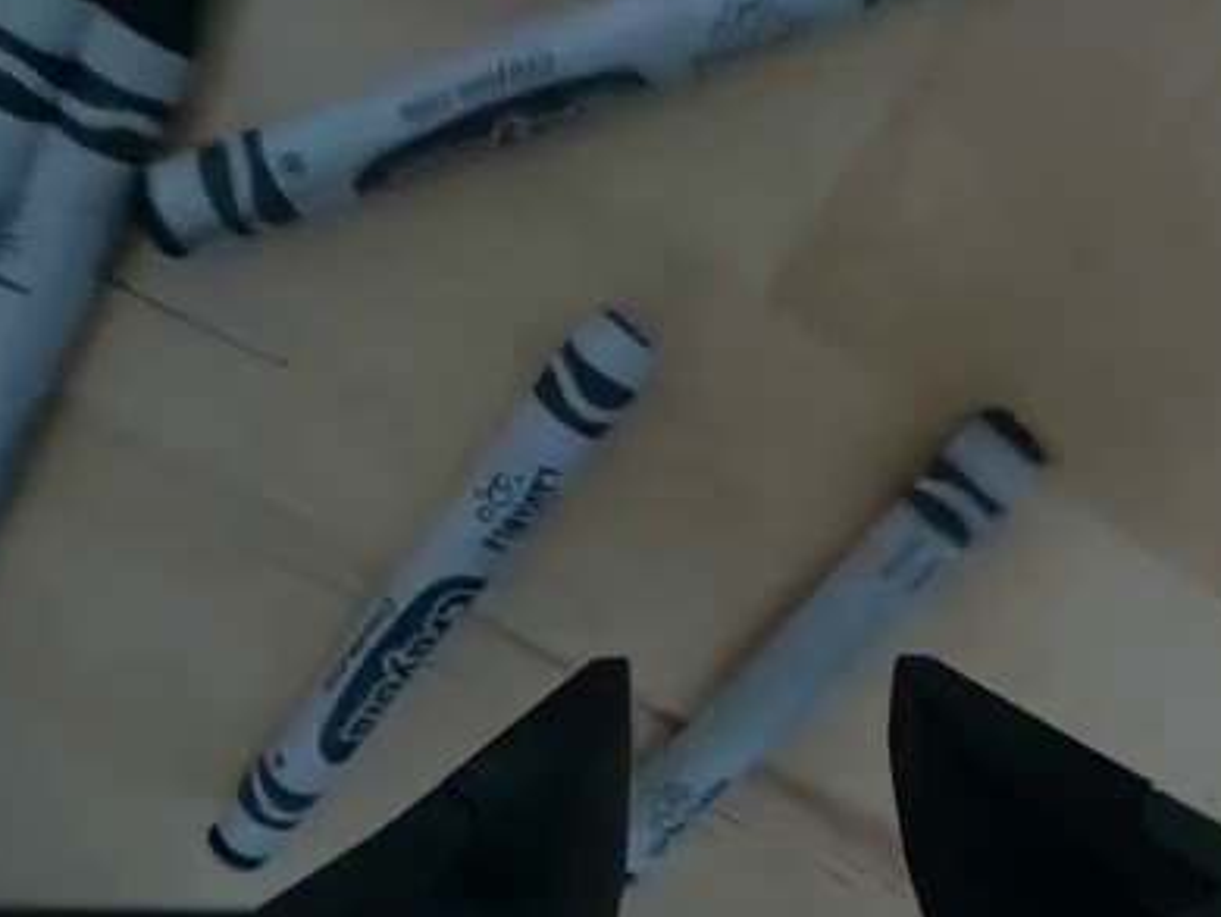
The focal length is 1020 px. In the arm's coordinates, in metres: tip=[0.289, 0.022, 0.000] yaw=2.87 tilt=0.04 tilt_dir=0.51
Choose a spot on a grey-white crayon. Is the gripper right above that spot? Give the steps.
Grey-white crayon: at (846, 643)
Spot straight below the gripper: (771, 663)
Error right in the image ≈ 0.008 m
Error up in the image ≈ 0.003 m
Image right, in the arm's axes = (cos(yaw), sin(yaw)) = (cos(2.87), sin(2.87)) = (-0.963, 0.268)
Image up, in the arm's axes = (-sin(yaw), cos(yaw)) = (-0.268, -0.963)
Move = error right × image right + error up × image up = 0.008 × (-0.963, 0.268) + 0.003 × (-0.268, -0.963) = (-0.009, -0.001) m
Target = tip + move = (0.289, 0.022) + (-0.009, -0.001) = (0.280, 0.021) m
Distance to move = √((-0.009)² + (-0.001)²) = 0.009 m
Lined up (within 0.02 m)? 0.009 < 0.02, so yes
